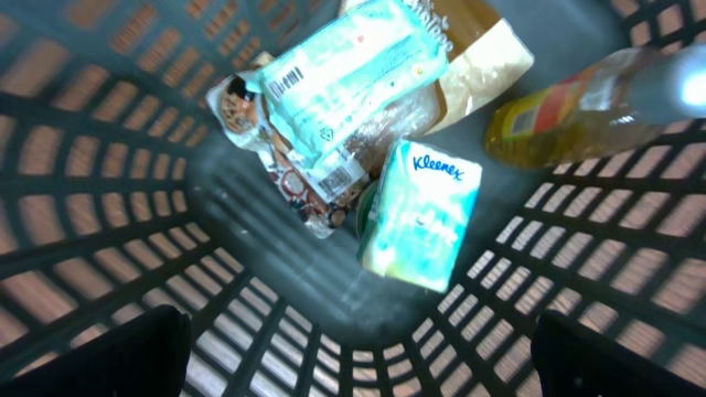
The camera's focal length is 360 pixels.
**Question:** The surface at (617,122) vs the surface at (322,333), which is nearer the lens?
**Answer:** surface at (617,122)

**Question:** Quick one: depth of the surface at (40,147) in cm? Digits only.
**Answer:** 15.7

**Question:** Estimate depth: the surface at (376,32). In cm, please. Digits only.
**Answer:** 24.6

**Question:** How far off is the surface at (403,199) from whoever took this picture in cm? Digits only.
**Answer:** 19.4

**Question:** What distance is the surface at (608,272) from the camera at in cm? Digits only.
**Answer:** 18.3

